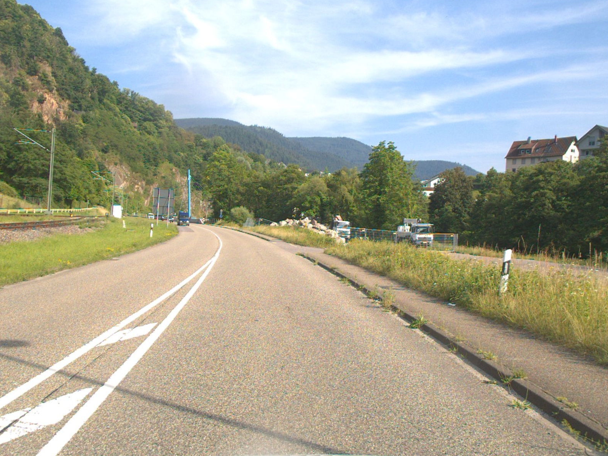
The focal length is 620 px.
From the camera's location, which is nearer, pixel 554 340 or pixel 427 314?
pixel 554 340

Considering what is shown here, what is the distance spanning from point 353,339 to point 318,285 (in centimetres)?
774

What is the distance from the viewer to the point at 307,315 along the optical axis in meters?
10.8

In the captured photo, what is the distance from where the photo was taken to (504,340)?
8347mm

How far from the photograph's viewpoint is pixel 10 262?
19190 millimetres

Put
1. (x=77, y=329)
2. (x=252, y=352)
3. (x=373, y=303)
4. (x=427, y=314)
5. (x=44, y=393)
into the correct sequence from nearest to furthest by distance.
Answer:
(x=44, y=393) < (x=252, y=352) < (x=77, y=329) < (x=427, y=314) < (x=373, y=303)

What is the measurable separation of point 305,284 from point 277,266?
7.13 metres

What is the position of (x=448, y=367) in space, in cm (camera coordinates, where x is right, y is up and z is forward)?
(164, -151, 711)

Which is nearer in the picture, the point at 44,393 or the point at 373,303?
the point at 44,393

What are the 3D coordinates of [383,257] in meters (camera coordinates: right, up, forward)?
(2.69, -0.95, 21.02)

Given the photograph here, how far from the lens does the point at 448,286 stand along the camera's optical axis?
1301 cm

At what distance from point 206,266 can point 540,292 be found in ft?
46.5

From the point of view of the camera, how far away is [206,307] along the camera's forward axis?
1184cm

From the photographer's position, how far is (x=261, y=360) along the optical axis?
7262 millimetres

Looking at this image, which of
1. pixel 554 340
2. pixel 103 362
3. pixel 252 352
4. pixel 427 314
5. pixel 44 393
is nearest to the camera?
pixel 44 393

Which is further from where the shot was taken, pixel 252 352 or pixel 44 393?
pixel 252 352

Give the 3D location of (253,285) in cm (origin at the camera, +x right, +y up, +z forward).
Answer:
(-132, -142, 1605)

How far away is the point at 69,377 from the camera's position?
622 centimetres

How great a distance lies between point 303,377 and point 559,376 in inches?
103

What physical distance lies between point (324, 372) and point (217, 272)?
532 inches

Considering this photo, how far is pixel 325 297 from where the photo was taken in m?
13.7

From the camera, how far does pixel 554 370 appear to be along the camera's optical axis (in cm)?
668

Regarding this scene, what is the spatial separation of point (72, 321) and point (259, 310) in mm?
3262
